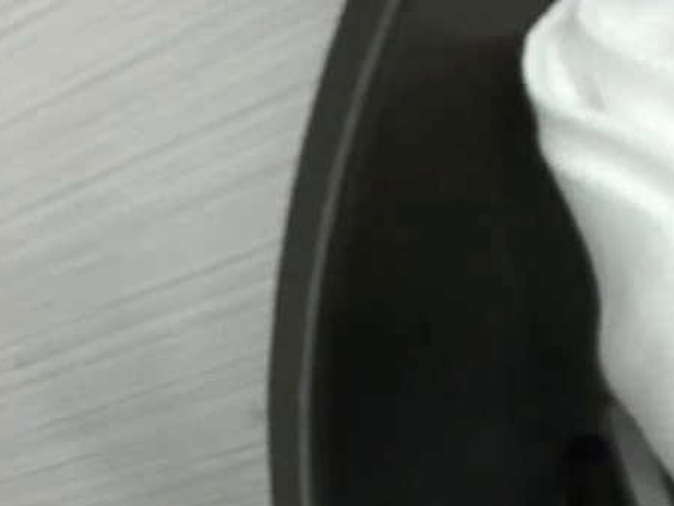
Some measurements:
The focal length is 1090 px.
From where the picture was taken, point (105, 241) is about 0.250 m away.
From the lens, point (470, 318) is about 0.193 m away.
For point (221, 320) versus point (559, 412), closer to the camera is point (559, 412).
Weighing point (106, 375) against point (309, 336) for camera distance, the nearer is point (309, 336).
